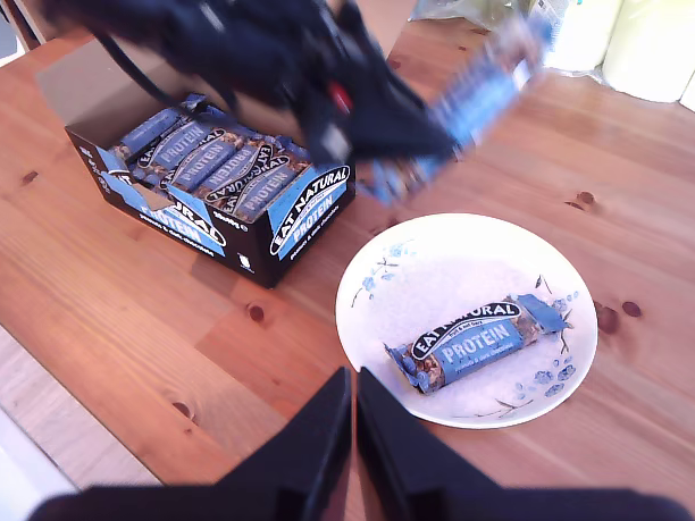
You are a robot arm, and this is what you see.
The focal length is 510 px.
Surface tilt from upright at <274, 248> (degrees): 2 deg
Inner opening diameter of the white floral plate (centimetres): 17.7 cm
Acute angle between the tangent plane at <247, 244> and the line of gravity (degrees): 1 deg
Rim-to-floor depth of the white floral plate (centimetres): 2.9 cm
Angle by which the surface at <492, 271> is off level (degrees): 14 deg
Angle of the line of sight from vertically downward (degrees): 39 deg
